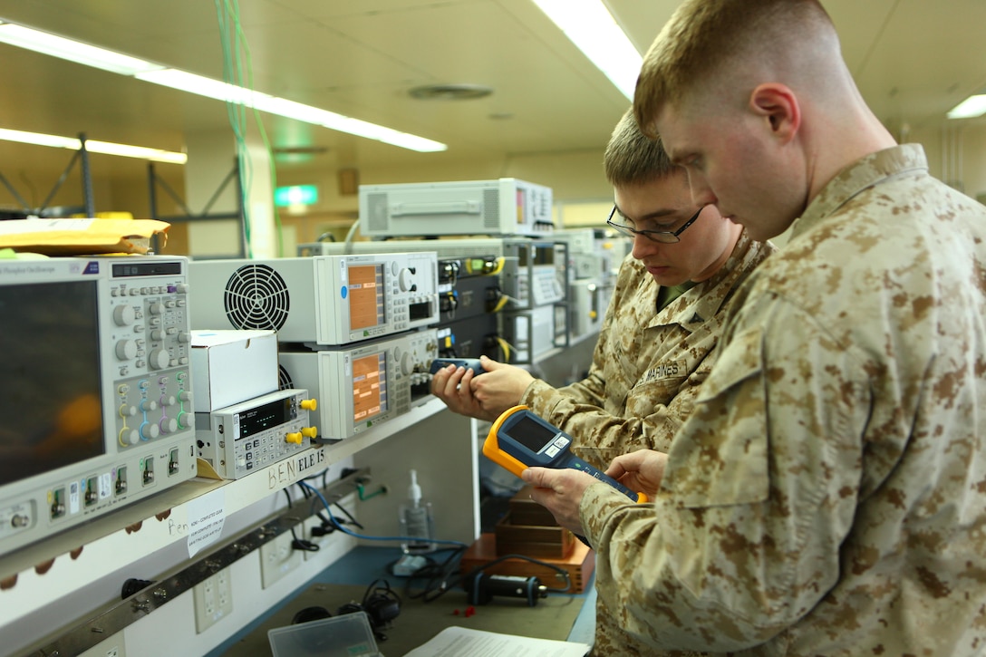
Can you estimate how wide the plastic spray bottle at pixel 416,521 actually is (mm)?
69
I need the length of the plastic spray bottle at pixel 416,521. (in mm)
173
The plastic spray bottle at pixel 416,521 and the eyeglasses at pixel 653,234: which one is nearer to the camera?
eyeglasses
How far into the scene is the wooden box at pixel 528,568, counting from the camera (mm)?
2048
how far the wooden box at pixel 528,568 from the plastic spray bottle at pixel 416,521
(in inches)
11.2
